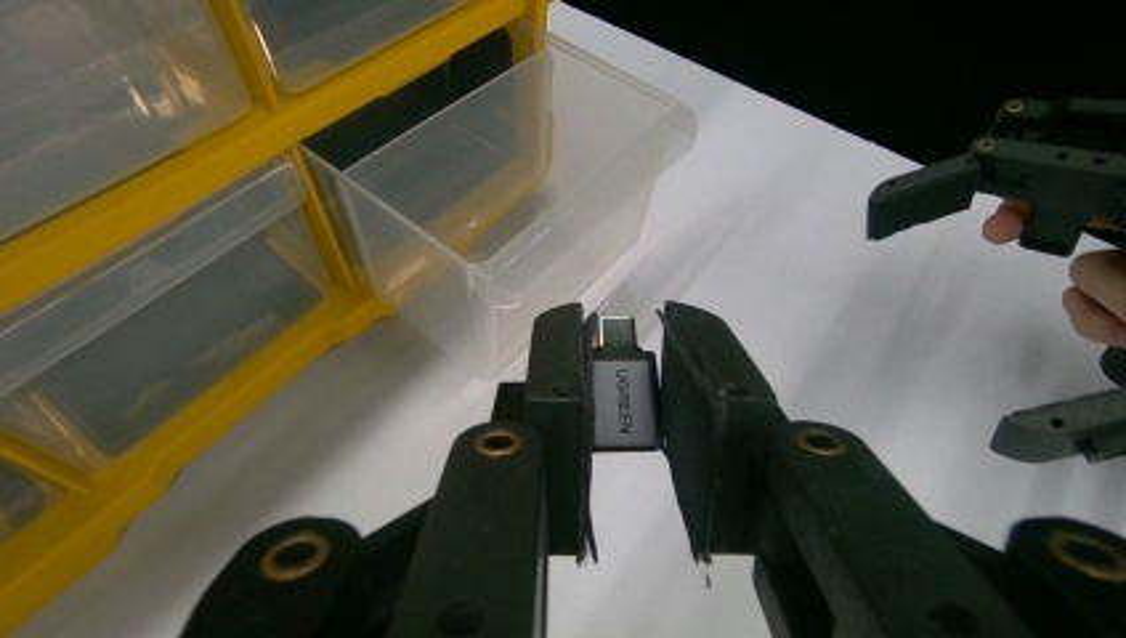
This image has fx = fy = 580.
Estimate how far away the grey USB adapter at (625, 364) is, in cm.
9.8
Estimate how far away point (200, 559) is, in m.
0.219
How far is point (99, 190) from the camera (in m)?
0.160
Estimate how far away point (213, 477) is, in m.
0.237
